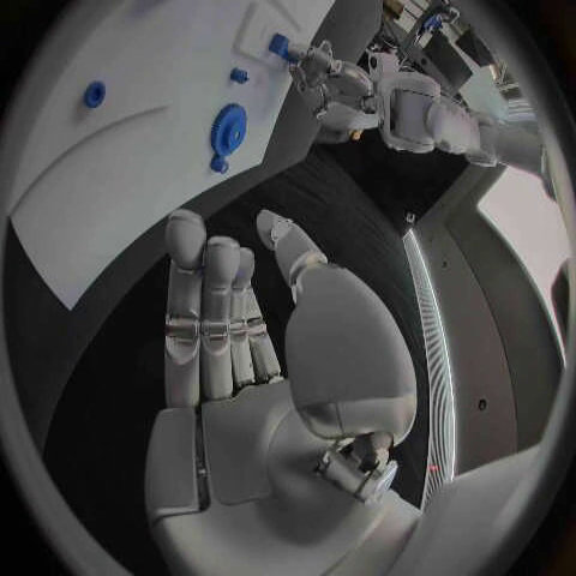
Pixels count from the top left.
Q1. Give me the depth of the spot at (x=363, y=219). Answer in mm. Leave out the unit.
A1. 1713

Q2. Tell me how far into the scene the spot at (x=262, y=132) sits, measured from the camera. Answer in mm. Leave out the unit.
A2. 248

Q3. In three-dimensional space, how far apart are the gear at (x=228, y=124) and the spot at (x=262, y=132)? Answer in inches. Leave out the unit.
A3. 4.9

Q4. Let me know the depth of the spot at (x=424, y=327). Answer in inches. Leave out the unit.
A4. 53.4

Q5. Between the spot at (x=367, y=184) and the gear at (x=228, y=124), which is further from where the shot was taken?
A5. spot at (x=367, y=184)

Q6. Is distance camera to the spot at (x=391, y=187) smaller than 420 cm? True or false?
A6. True

